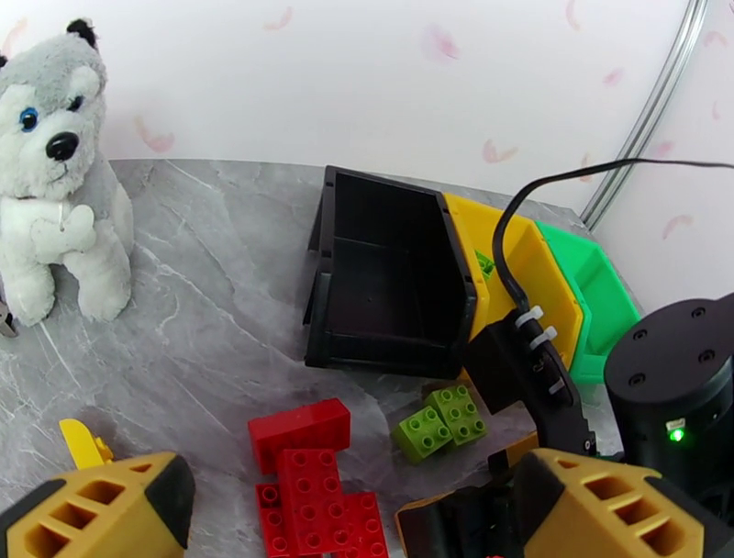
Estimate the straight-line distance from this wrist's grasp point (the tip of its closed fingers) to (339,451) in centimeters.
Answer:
16.6

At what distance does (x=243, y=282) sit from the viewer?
33.0cm

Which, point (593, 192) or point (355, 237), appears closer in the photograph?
point (355, 237)

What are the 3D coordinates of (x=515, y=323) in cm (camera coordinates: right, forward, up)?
(8.1, 18.4, -1.8)

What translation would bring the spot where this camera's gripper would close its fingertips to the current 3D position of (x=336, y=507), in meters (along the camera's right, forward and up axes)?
(-0.013, 0.098, -0.073)

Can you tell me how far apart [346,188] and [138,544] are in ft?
1.117

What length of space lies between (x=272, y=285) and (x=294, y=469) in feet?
0.589

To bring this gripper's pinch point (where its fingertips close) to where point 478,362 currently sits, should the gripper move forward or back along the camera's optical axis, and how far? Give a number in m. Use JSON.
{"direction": "forward", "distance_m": 0.102}

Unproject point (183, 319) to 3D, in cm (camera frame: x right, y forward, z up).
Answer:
(-13.8, 28.7, -2.6)

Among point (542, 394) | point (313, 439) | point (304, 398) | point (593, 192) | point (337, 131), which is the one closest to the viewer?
point (542, 394)

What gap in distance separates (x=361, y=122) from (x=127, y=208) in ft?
0.995

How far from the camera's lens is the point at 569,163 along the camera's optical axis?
23.03 inches

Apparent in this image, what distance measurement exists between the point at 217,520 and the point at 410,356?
7.07 inches

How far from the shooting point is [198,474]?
21.1 centimetres

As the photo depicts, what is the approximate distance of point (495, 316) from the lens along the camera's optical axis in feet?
1.267

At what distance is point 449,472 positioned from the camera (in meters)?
0.260

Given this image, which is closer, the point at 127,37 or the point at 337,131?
the point at 127,37

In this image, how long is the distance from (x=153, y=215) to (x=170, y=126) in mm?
128

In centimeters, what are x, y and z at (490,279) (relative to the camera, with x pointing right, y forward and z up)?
(15.5, 42.5, 1.0)

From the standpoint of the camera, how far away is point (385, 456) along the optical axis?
25.8 cm

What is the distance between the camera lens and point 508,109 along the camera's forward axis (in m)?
0.483

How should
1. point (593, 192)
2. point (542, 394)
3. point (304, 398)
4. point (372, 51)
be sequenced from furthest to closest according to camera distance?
1. point (593, 192)
2. point (372, 51)
3. point (304, 398)
4. point (542, 394)

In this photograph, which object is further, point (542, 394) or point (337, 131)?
point (337, 131)

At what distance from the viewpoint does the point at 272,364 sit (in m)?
0.284

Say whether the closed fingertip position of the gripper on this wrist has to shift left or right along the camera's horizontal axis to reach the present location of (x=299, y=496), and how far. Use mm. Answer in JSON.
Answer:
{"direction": "left", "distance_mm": 33}

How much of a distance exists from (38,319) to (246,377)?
189 millimetres

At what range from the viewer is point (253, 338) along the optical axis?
29.5cm
